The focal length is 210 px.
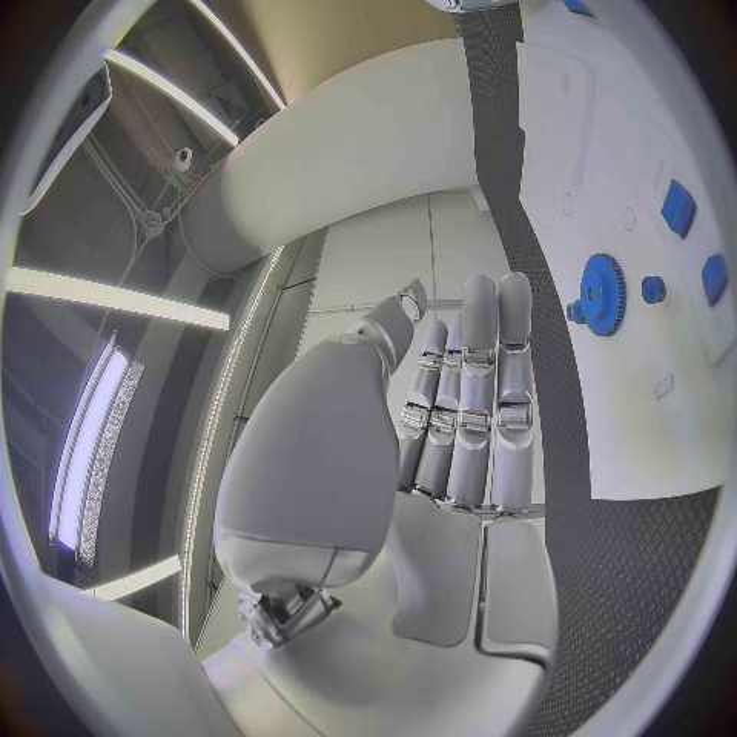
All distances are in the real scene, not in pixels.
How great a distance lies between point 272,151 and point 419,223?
1.147 m

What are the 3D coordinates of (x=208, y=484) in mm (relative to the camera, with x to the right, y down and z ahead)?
(-1097, 609, 1055)

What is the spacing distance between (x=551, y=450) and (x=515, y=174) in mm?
382

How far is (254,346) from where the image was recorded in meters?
1.668

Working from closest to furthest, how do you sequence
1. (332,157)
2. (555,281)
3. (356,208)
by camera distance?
(555,281) → (332,157) → (356,208)

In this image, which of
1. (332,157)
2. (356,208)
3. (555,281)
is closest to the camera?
(555,281)

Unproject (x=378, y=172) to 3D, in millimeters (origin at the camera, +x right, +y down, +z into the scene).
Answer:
(36, -1038, 1142)

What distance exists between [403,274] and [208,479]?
1703mm

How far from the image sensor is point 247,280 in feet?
5.350

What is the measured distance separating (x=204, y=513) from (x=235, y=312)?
1216 mm

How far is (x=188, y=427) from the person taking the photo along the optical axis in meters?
0.996

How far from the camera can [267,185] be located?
1120 millimetres

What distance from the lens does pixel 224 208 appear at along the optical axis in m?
1.163

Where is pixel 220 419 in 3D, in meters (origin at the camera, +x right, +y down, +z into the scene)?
(-1.085, 0.283, 1.238)

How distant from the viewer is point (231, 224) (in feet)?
4.224

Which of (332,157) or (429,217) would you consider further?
(429,217)

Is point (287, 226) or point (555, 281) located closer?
point (555, 281)

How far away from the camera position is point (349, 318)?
1266 millimetres

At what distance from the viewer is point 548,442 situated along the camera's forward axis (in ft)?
0.843

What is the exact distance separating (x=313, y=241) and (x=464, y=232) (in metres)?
1.601

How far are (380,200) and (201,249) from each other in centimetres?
157.6

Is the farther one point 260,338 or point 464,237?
point 260,338

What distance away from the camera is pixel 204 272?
4.815 ft
